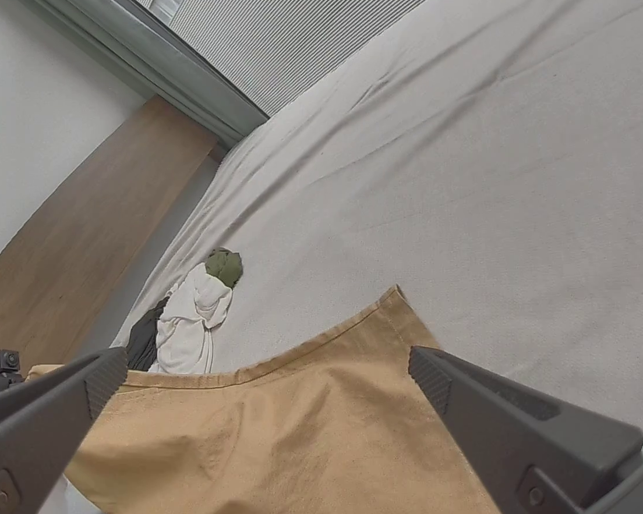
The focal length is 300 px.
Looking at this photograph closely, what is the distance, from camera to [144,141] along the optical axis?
1.074m

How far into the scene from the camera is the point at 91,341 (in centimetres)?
82.4

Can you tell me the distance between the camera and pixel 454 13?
0.487 m

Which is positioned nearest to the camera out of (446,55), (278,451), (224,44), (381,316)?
(278,451)

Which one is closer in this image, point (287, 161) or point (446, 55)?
point (446, 55)

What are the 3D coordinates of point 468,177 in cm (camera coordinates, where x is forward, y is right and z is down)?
(27.6, 14.4, -7.2)

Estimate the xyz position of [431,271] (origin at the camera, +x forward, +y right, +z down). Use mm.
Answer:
(256, 93, 14)

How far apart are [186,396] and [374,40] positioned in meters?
1.004

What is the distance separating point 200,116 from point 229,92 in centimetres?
19.6

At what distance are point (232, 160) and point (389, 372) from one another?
1177 millimetres

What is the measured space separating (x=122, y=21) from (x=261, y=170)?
3.139ft

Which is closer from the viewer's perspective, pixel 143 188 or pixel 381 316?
pixel 381 316

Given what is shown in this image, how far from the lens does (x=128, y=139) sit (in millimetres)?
1026

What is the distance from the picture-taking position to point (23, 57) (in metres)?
0.725

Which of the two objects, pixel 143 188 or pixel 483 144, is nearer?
pixel 483 144

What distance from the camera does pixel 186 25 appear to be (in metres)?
0.973

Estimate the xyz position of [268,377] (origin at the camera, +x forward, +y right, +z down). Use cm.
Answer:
(30.1, -5.0, 12.4)

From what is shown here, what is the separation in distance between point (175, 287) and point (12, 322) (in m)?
0.638

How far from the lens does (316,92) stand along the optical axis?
89.5 cm

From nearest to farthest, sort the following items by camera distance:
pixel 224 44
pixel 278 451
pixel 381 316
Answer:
pixel 278 451 → pixel 381 316 → pixel 224 44

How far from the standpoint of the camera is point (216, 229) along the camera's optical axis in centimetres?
76.0

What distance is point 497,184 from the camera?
24.8 centimetres

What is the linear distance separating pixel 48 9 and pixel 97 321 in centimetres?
143.9
